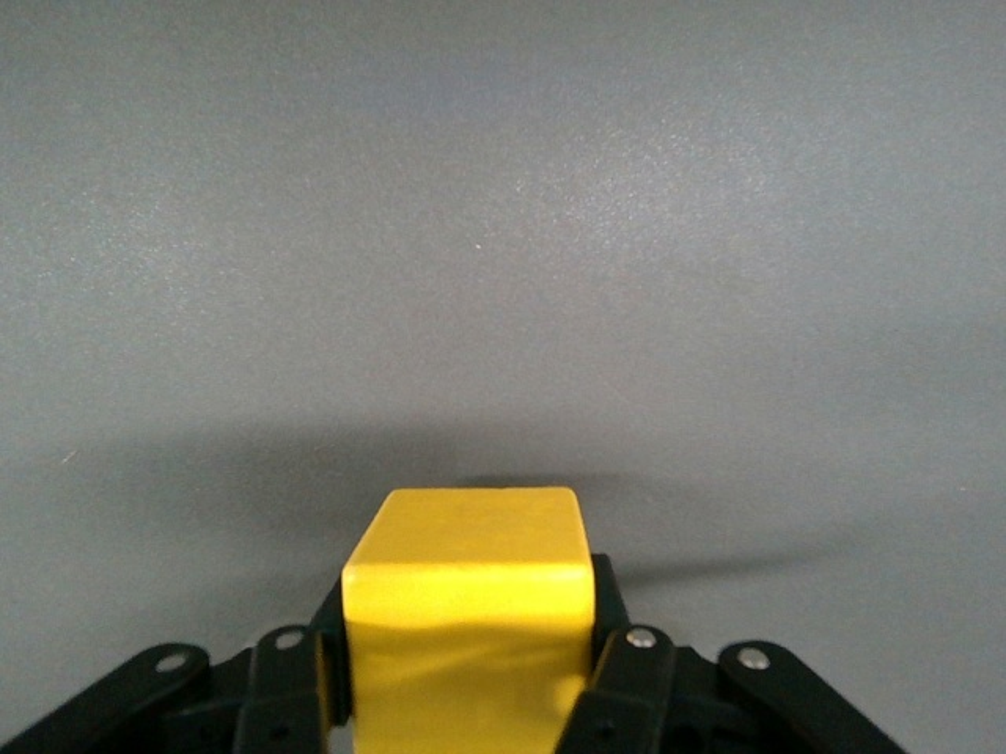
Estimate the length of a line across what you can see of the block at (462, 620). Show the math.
True size ≈ 4.9 cm
Endpoints: (345, 620), (594, 620)
Size in pixels = 594 - 345 = 249 px
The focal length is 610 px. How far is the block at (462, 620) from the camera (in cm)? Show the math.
Distance = focal length × true size / size in pixels = 610 × 4.9 / 249 = 12.0 cm
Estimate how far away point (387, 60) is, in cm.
17.1
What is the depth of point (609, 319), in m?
0.18
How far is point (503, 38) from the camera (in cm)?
17.1
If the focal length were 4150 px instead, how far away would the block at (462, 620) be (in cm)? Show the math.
Distance = focal length × true size / size in pixels = 4150 × 4.9 / 249 = 81.7 cm
